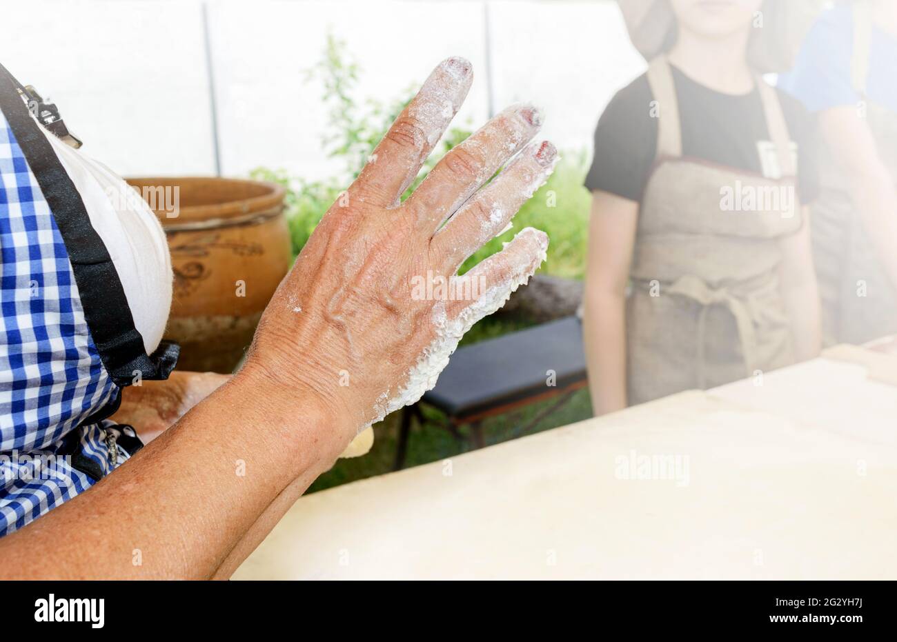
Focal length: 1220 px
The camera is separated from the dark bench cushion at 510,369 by 2.98 m.
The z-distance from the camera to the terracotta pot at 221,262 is 2.81 m.
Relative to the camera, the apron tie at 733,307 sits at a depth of 2.66 m.
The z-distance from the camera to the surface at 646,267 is 2.69 m.
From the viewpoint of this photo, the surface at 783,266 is 2.74 m away.
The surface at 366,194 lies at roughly 1.55 m from the camera.
